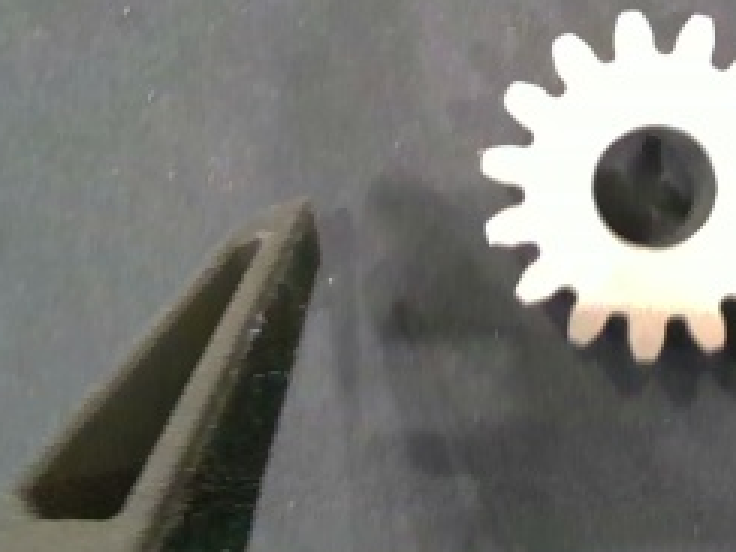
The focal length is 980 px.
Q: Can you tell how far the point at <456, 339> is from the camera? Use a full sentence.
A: Relative to the camera, the point at <456, 339> sits at a depth of 147 millimeters.
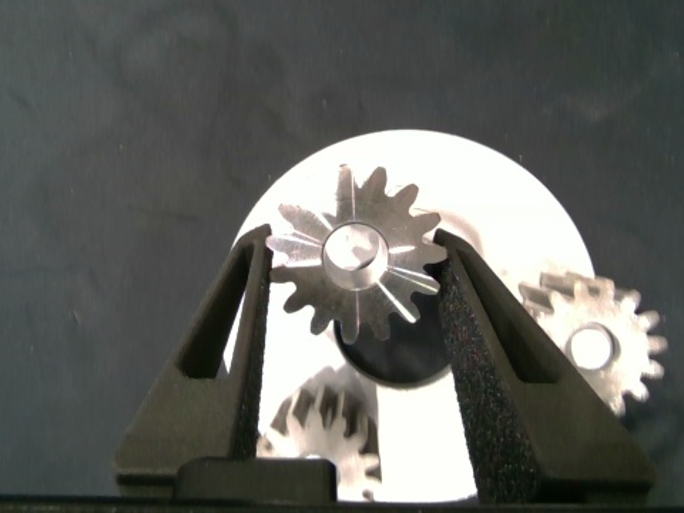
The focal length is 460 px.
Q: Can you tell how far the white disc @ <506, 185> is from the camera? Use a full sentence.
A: Relative to the camera, the white disc @ <506, 185> sits at a depth of 170 millimeters.
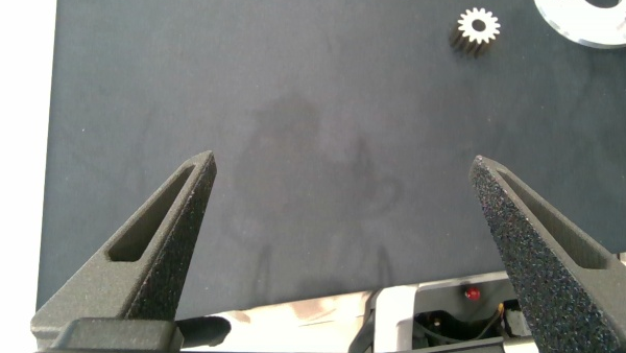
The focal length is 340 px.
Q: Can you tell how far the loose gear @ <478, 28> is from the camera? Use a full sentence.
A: Relative to the camera, the loose gear @ <478, 28> sits at a depth of 348 millimeters.
